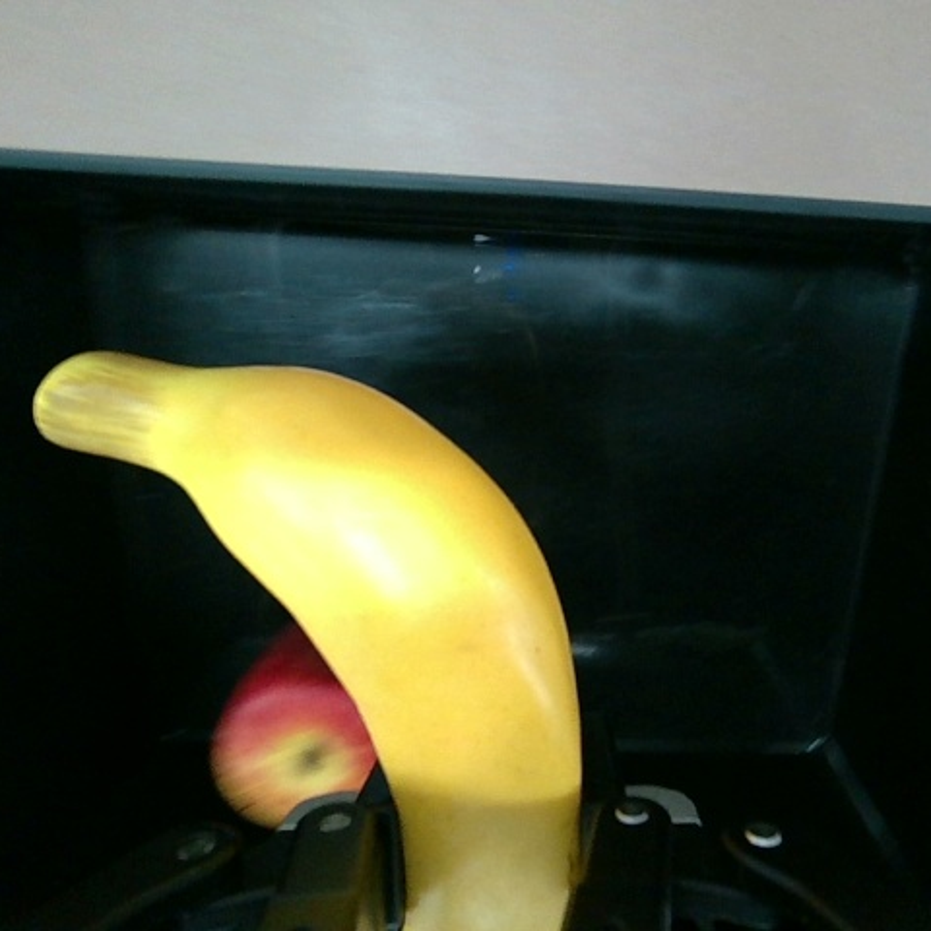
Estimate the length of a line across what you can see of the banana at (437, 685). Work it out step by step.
Real span ≈ 10.4 cm
Edge pixels: (202, 368), (571, 865)
Span in pixels = √((571 - 202)² + (865 - 368)²) = 619 px
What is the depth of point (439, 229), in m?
0.27
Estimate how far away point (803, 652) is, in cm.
32.3
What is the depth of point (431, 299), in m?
0.27
